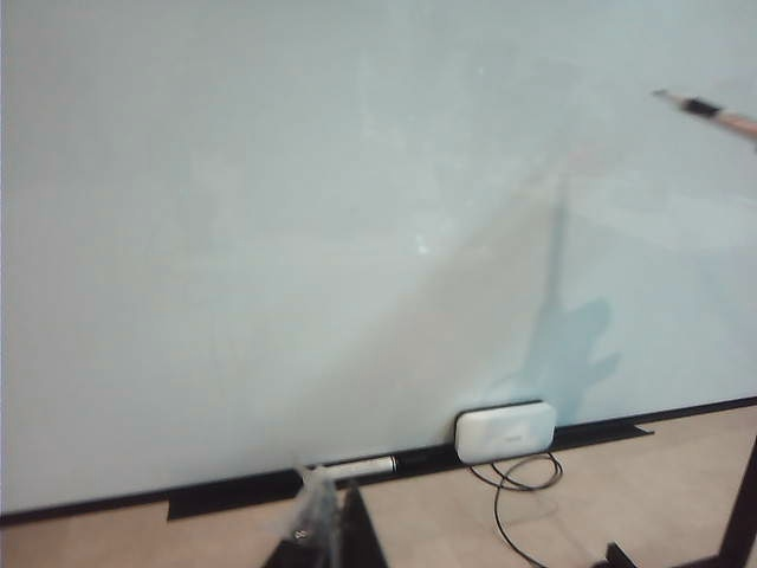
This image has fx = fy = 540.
Q1. Is 20 inches more than the distance from the fingertips to the whiteboard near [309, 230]?
A1. yep

